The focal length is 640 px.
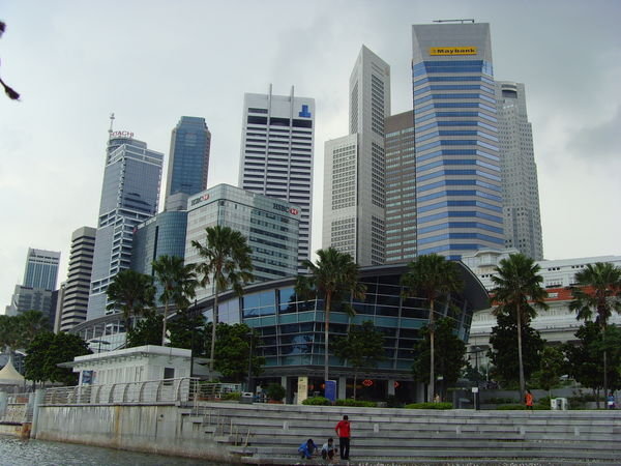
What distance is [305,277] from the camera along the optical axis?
63.2 metres

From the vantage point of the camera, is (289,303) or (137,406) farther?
(289,303)

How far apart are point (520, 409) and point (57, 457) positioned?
100 ft

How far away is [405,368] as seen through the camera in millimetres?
74562

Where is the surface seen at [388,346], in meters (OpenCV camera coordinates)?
(9.01, 13.07, 73.38)

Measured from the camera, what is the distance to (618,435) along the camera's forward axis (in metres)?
30.7

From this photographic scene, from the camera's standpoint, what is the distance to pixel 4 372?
247ft

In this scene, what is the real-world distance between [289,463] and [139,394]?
1339 cm

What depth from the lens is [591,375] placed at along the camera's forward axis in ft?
188

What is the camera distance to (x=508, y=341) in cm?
6144

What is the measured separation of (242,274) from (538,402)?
30226 millimetres

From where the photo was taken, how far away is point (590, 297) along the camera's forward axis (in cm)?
6038

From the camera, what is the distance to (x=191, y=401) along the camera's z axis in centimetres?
3070

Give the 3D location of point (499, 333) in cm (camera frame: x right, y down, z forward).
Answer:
(1852, 989, 6241)

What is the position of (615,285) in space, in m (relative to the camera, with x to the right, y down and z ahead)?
(27.93, 4.79, 58.31)

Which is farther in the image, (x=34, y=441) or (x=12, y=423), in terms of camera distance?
(x=12, y=423)

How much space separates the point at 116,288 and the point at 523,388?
44.4m

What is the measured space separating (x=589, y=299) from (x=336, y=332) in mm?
26444

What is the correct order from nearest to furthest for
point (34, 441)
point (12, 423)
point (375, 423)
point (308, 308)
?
point (375, 423) → point (34, 441) → point (12, 423) → point (308, 308)

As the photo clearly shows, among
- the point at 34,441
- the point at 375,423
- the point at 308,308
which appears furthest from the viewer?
the point at 308,308

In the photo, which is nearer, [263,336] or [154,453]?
[154,453]

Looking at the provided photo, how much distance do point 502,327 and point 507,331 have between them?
0.85m

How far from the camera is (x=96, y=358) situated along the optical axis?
176 ft
